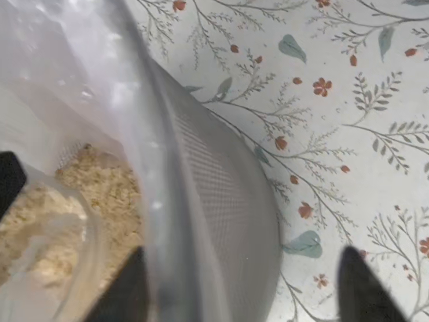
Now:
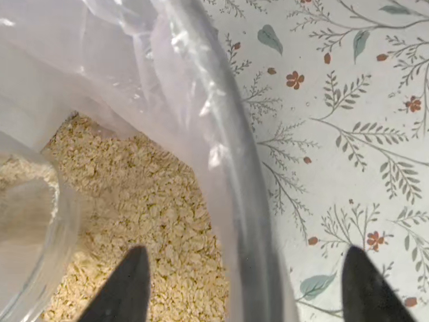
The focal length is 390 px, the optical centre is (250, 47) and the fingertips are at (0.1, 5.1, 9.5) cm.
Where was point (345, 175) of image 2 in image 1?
[388, 180]
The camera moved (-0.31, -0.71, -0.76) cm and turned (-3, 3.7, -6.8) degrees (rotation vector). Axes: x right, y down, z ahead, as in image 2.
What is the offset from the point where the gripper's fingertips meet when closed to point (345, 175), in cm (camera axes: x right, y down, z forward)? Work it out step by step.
In image 1: (388, 180)
Lens distortion: small
Without the rotation = (388, 180) rotated by (3, -3.7, 6.8) degrees = (343, 169)
Shift in y = 169 - 175 = -6 px, too small to triangulate
Depth: about 34.2 cm
Right of the camera: about 8.4 cm
Down from the camera: about 10.4 cm
From the fingertips = (right, down, depth) - fingertips = (8.4, 10.4, 34.2) - (0.1, 5.1, 9.5) = (8.3, 5.3, 24.7) cm
Between the fingers? no
